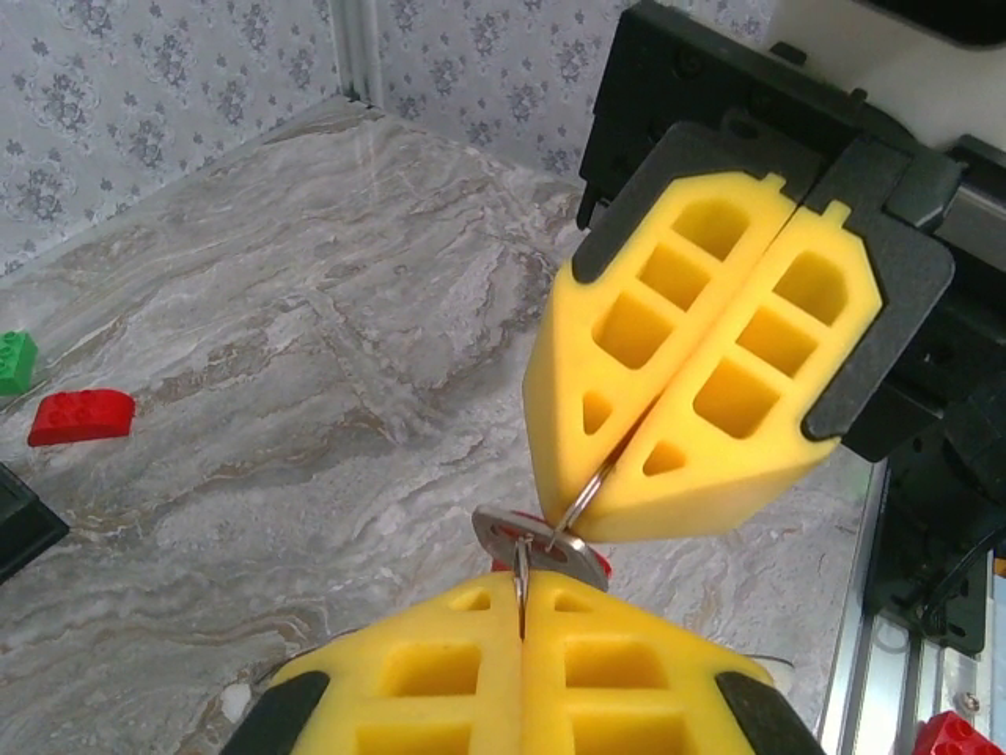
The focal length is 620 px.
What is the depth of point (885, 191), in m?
0.102
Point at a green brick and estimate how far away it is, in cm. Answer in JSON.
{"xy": [19, 349], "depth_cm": 46.2}
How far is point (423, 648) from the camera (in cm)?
7.1
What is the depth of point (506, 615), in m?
0.076
